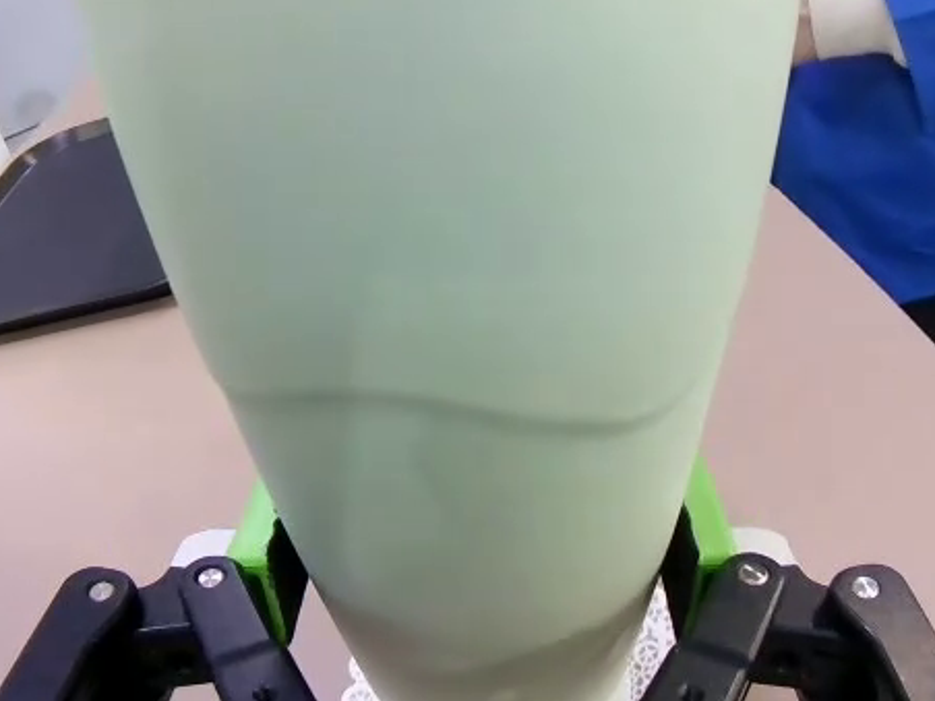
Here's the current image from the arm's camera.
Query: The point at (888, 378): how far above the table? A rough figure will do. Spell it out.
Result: zero inches
